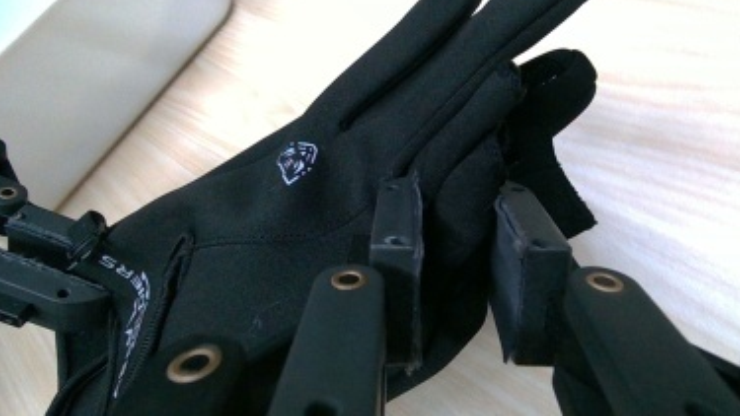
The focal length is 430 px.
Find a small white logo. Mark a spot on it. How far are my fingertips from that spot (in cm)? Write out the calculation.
Where the fingertips would meet: at (441, 204), depth: about 11.2 cm
Small white logo: at (296, 158), depth: about 12.1 cm
Forward = object depth - fingertip depth = 12.1 - 11.2 = 0.9 cm
Right of the fingertips: about -4.0 cm
Down from the fingertips: about -1.2 cm
Straight-line distance = sqrt(forward^2 + right^2 + down^2) = sqrt(0.9^2 + (-4.0)^2 + (-1.2)^2) = 4.3 cm
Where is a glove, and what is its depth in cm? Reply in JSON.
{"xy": [210, 263], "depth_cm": 11.7}
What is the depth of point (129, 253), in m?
0.14
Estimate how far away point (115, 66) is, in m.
0.30
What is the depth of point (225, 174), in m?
0.14
